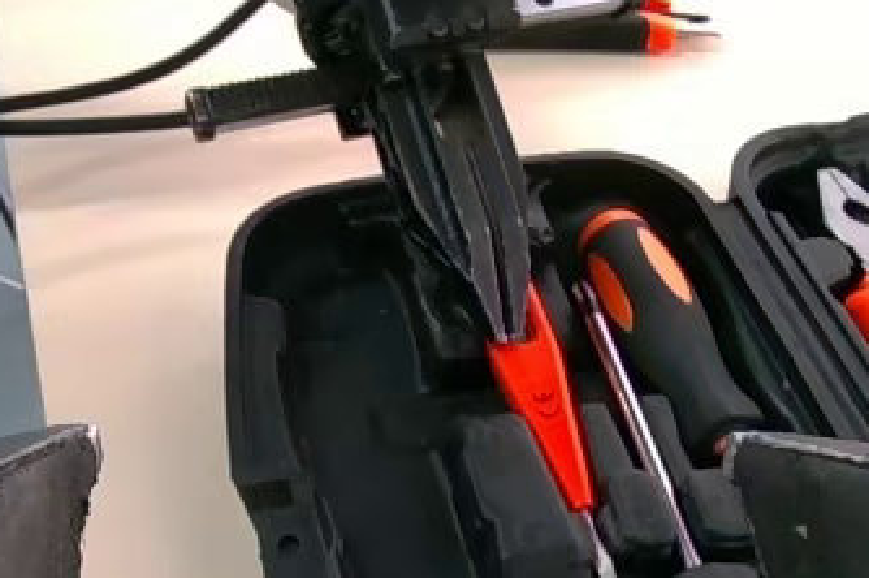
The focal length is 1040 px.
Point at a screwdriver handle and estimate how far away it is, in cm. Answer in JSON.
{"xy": [662, 329], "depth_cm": 26.9}
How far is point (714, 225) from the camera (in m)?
0.29
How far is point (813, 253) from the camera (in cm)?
28.5
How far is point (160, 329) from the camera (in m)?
0.31
